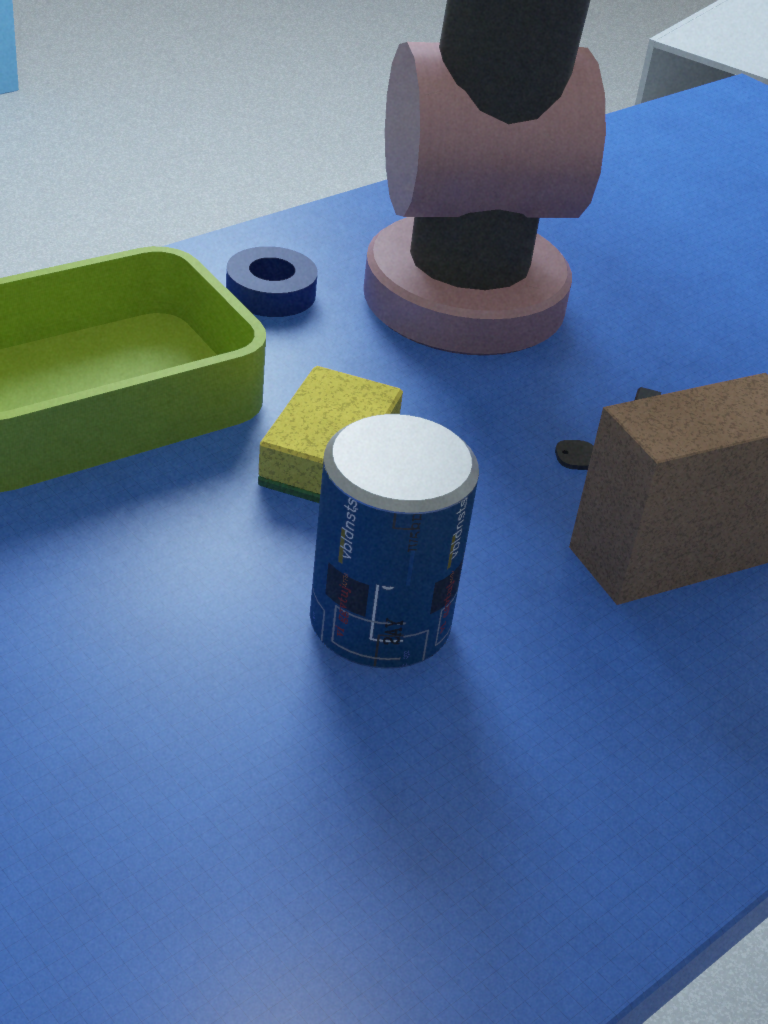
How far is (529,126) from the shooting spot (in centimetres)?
85.4

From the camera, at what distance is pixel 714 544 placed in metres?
0.760

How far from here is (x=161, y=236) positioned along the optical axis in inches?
102.20

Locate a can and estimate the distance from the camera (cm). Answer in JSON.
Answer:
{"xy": [391, 539], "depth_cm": 64.3}

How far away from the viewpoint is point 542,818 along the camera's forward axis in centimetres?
64.0

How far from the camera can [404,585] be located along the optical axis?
2.172 ft

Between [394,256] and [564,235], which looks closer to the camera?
[394,256]

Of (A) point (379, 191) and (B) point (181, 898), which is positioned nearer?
(B) point (181, 898)

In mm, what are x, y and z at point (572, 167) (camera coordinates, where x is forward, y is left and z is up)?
(870, -118, 215)

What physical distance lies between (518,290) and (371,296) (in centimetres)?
10.0

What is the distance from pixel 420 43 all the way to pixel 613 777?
18.61 inches

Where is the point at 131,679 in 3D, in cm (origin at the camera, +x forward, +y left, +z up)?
(68.1, 12.3, -8.2)

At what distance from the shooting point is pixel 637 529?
722 millimetres

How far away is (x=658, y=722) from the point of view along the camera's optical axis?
693 millimetres

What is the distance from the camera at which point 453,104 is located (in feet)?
2.770

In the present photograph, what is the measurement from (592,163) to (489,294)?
110mm

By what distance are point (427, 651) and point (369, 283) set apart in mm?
340

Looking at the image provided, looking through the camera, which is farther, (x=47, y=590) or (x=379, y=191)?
(x=379, y=191)

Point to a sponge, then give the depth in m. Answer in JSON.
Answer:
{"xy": [315, 426], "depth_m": 0.801}
